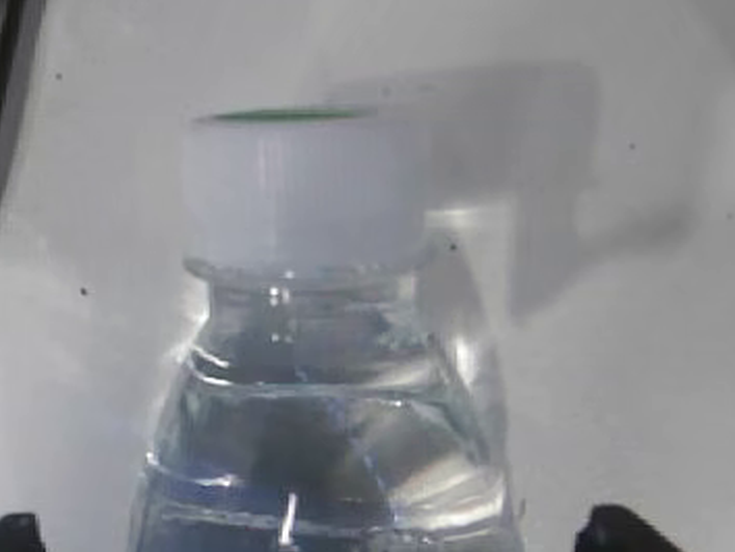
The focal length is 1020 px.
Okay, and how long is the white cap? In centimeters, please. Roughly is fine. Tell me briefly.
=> The longest side of the white cap is approximately 4 cm.
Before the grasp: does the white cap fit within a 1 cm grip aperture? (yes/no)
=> no
